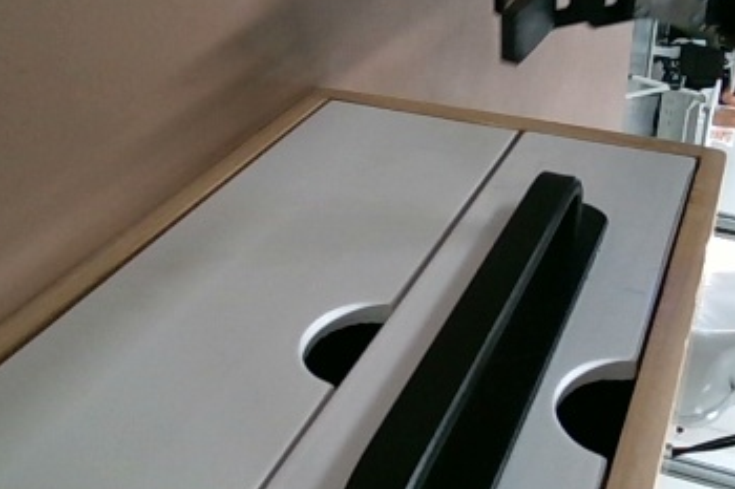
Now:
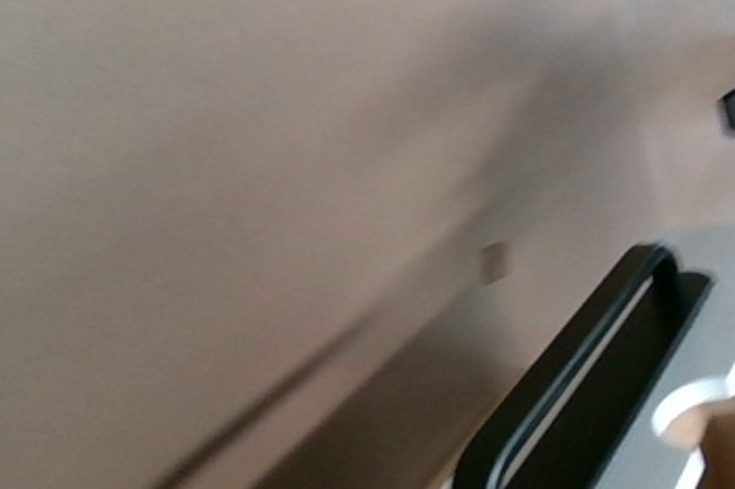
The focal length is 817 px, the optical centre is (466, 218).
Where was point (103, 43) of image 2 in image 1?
out of view
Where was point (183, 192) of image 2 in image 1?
out of view
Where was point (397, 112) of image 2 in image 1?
out of view
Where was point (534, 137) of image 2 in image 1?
out of view
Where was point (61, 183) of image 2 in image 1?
out of view
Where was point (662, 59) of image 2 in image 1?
out of view
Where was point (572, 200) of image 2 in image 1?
out of view
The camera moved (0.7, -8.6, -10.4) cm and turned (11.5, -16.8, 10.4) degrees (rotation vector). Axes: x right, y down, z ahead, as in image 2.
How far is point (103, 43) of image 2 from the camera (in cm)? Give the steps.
Same point in image 1: out of view, so can't triangulate
Depth by eye ≈ 30.4 cm
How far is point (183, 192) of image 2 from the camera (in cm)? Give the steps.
Same point in image 1: out of view, so can't triangulate
Depth by eye ≈ 32.9 cm
